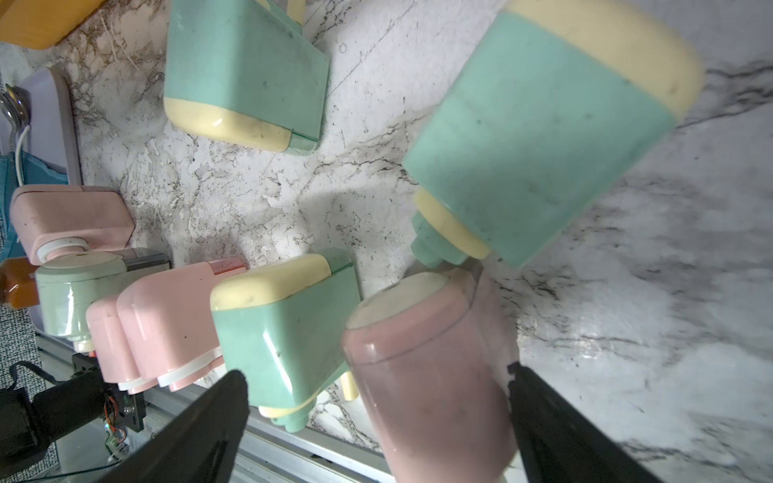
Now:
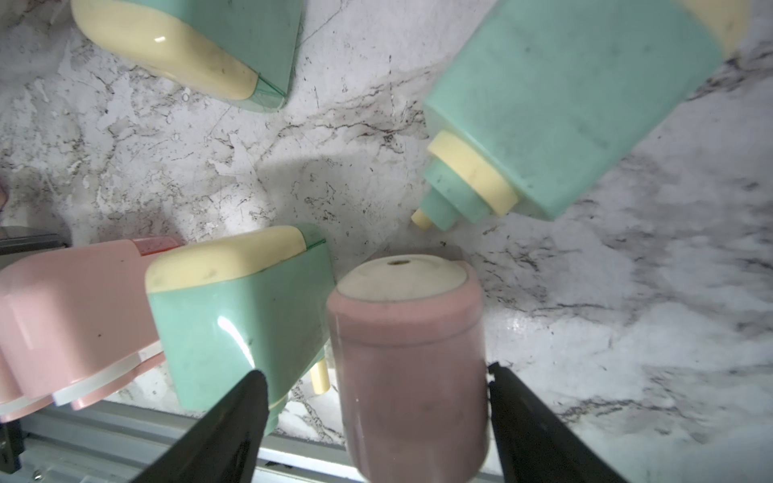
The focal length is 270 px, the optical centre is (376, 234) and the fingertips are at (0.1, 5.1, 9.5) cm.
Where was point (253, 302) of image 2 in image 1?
[282, 322]
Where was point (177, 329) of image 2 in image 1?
[230, 340]
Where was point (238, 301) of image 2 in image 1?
[270, 321]
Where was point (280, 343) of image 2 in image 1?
[305, 355]
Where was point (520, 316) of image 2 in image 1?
[541, 346]
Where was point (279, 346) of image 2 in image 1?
[303, 358]
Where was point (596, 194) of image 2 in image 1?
[620, 221]
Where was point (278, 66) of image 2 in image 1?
[309, 119]
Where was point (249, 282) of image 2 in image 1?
[278, 306]
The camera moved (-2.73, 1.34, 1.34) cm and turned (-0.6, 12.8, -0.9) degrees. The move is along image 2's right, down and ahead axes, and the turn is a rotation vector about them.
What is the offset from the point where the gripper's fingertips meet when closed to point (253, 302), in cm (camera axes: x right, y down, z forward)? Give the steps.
Match in image 1: (282, 322)
Lens distortion: small
Without the rotation = (282, 322) rotated by (0.6, -12.8, 0.9) degrees = (206, 327)
Disparity in x = 206 - 253 = -47 px
Pixels from centre = 206 - 376 = -170 px
Depth = (focal length * move right - pixels from centre * move ahead) / disparity = (270 * (-2.73) - (-170) * 1.34) / (-47) = (-737.1 - (-227.8)) / (-47) = -509.3 / (-47) = 10.8 cm
Right of the camera: about -4.9 cm
Down from the camera: about 2.5 cm
Offset = (right, down, depth) - fingertips = (-4.9, 2.5, 10.8) - (0.1, 5.1, 9.5) = (-5.0, -2.6, 1.3) cm
Would closing now pinch that exact spot? no
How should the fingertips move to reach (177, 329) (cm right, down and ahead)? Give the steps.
Match in image 1: (230, 340)
Lens distortion: small
Without the rotation = (230, 340) rotated by (0.6, -12.8, 0.9) degrees = (139, 351)
Disparity in x = 139 - 177 = -38 px
Pixels from centre = 139 - 376 = -237 px
Depth = (focal length * move right - pixels from centre * move ahead) / disparity = (270 * (-2.73) - (-237) * 1.34) / (-38) = (-737.1 - (-317.58)) / (-38) = -419.52 / (-38) = 11.0 cm
Right of the camera: about -8.1 cm
Down from the camera: about 3.6 cm
Offset = (right, down, depth) - fingertips = (-8.1, 3.6, 11.0) - (0.1, 5.1, 9.5) = (-8.2, -1.5, 1.5) cm
Would closing now pinch that exact spot? no
